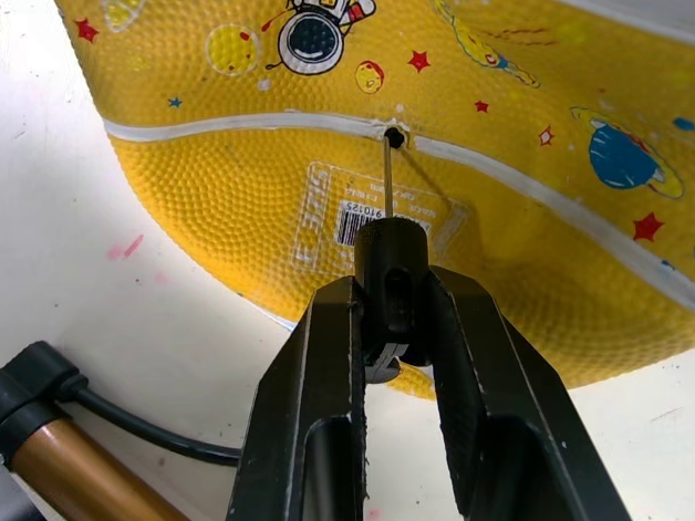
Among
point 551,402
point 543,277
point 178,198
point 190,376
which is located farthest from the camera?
point 190,376

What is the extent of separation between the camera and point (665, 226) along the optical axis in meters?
0.082

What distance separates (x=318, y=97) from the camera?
0.119m

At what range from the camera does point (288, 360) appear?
0.071m

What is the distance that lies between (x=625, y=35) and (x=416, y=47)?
5.0cm

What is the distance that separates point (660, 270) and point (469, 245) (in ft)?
0.141

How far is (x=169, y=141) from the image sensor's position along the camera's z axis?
121 mm

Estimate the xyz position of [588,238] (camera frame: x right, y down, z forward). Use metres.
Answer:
(0.051, -0.005, 0.092)

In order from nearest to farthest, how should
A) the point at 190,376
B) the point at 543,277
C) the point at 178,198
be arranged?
the point at 543,277 < the point at 178,198 < the point at 190,376

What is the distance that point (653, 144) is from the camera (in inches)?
3.16

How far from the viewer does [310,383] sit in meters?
0.065

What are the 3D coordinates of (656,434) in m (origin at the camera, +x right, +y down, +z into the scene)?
(0.125, 0.070, 0.174)

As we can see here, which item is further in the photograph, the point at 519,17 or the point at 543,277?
the point at 543,277

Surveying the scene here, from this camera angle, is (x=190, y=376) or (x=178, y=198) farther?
(x=190, y=376)

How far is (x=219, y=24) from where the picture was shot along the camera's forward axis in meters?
0.104

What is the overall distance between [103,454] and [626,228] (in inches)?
9.19

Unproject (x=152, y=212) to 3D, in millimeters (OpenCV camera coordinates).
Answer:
(-59, -14, 131)

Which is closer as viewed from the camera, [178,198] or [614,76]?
[614,76]

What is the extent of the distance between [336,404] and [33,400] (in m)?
0.217

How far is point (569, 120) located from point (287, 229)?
78mm

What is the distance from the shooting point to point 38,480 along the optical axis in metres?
0.197

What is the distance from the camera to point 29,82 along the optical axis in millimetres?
236

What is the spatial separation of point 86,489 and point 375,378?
0.172 metres
